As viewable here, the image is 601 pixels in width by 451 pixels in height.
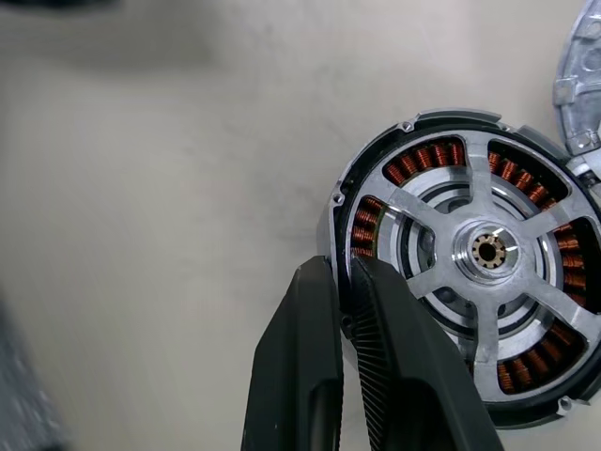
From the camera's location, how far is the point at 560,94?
0.359 ft

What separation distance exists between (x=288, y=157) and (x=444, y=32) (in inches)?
3.56

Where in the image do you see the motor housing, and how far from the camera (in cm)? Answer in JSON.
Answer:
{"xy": [426, 156], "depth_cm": 10.7}

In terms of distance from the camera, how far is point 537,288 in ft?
0.311

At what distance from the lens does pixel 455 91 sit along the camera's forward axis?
6.09 inches

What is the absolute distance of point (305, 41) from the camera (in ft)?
0.494

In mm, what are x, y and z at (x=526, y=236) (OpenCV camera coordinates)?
(62, 3, 99)

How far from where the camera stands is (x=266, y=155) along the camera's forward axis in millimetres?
140

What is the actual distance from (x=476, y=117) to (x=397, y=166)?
0.028 metres

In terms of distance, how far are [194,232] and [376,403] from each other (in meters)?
0.086

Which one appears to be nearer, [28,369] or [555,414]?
[555,414]

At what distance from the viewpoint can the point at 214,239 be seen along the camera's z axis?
0.131 m

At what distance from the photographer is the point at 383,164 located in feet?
0.338

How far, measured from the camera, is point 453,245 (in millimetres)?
96

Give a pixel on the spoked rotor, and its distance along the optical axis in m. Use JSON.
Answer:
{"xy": [488, 250], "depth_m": 0.096}

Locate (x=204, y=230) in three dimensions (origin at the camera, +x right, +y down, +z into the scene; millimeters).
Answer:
(-32, 1, 131)

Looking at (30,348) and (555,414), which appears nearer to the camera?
(555,414)

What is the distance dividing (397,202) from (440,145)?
23mm
